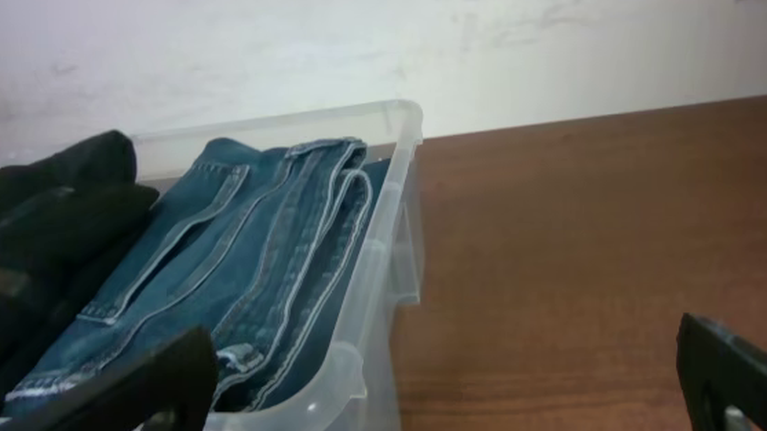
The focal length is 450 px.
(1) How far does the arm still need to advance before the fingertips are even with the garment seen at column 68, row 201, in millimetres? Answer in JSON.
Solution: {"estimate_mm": 186}
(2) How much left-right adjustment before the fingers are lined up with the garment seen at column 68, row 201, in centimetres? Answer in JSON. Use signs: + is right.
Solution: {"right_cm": -24}
